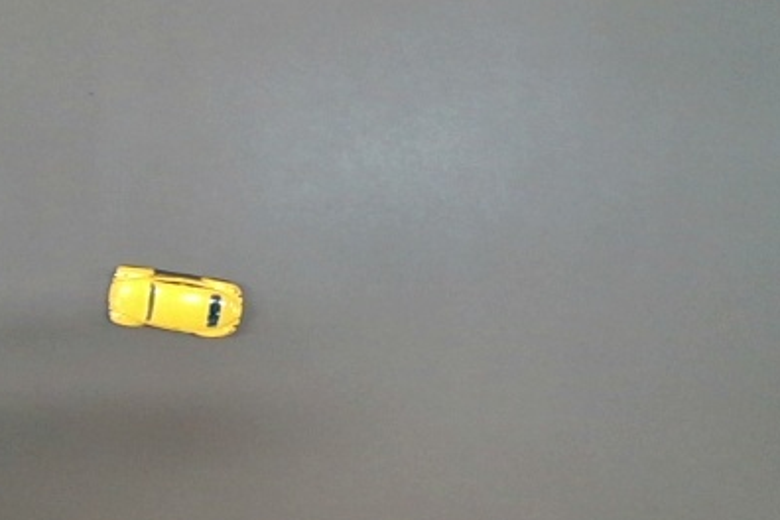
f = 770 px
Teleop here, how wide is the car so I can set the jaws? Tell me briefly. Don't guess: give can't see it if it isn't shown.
About 1.7 in.
